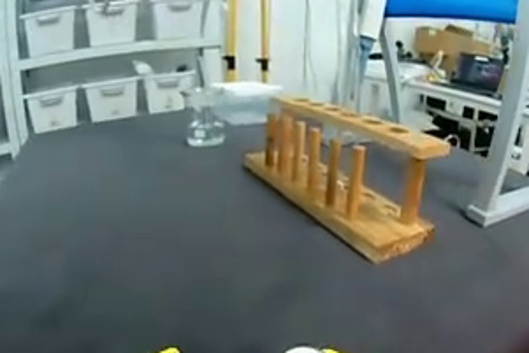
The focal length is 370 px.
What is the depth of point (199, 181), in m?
0.411
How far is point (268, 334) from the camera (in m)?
0.199
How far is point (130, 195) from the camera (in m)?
0.382
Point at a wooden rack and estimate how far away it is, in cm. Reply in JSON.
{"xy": [378, 227], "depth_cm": 27.9}
